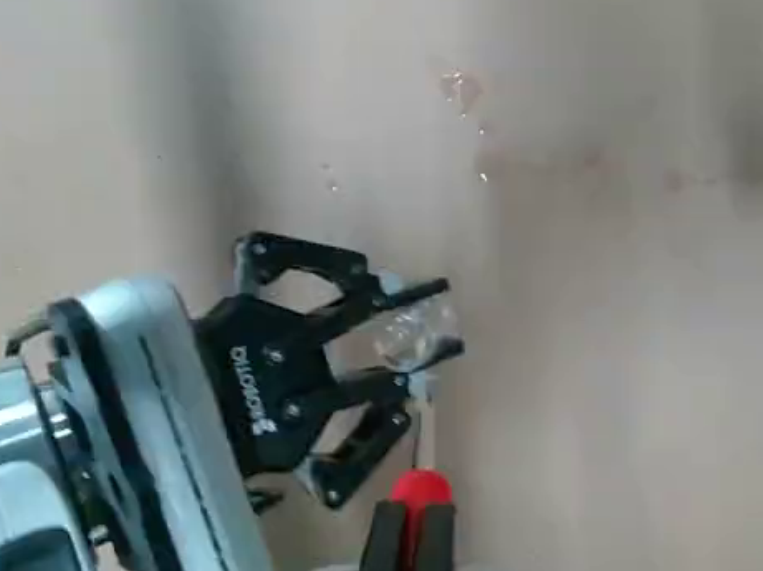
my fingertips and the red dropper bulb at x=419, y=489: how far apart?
1.2cm
